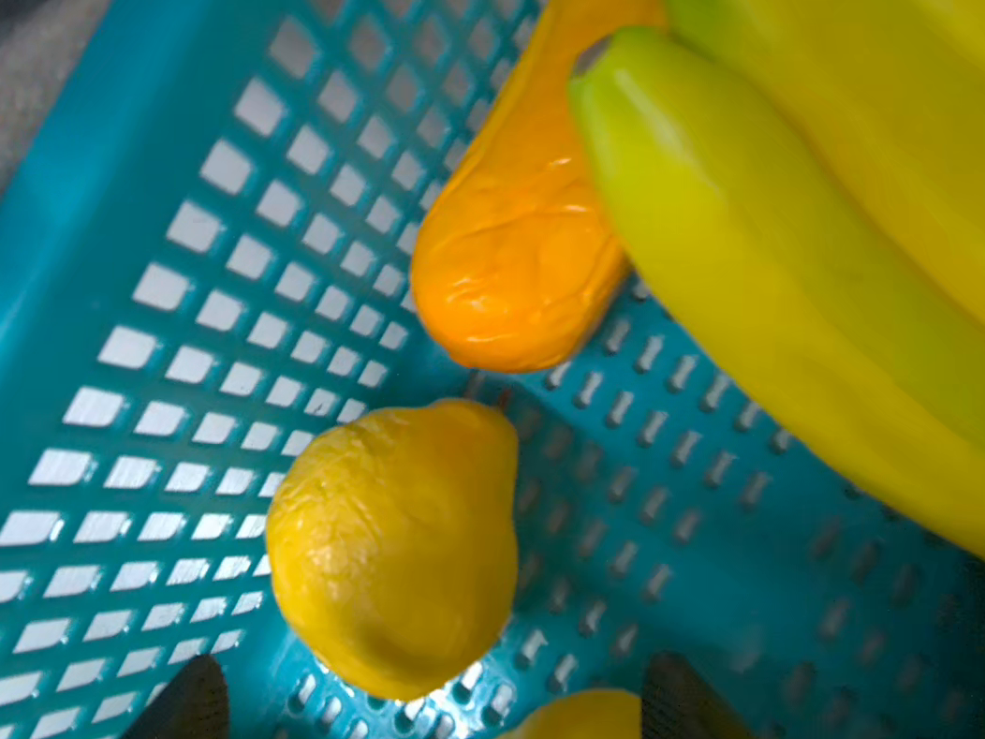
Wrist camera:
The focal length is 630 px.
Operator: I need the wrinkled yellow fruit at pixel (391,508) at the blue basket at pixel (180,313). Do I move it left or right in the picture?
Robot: left
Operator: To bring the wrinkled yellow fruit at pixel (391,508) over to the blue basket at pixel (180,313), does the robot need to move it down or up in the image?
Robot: up
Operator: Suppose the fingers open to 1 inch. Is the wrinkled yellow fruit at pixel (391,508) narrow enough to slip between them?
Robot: No.
